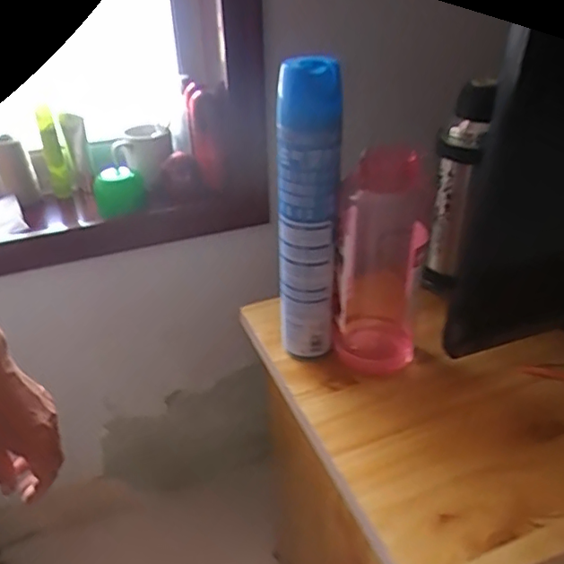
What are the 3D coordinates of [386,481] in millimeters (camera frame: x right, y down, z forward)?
(101, 194, 537)

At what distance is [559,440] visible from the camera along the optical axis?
1.938ft

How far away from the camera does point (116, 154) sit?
2.999 ft

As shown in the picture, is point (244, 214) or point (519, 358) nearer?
point (519, 358)

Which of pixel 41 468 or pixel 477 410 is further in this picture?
pixel 477 410

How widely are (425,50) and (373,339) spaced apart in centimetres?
34.9

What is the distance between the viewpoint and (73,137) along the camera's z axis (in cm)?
92.1

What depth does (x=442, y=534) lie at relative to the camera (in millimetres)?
490

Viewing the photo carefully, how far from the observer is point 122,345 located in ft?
3.356

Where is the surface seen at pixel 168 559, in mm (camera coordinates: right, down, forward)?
(-247, 601, 1201)

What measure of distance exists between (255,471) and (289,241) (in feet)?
2.262

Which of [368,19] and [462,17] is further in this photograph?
[368,19]

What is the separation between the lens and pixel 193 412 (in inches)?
43.09

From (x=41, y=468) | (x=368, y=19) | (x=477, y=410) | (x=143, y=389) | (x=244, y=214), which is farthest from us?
(x=143, y=389)

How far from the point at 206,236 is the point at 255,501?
576 mm

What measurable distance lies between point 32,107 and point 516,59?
2.451 feet

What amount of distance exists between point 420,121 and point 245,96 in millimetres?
266

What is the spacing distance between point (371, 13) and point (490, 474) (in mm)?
568

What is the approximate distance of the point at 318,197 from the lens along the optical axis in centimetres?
56.5

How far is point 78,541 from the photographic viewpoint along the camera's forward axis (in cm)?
122.6

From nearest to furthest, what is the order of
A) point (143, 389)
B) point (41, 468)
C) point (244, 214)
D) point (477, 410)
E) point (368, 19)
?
point (41, 468)
point (477, 410)
point (368, 19)
point (244, 214)
point (143, 389)

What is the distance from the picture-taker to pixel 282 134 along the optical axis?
1.806 ft

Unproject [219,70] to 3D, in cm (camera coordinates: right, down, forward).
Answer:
(-10.1, -34.1, 89.4)
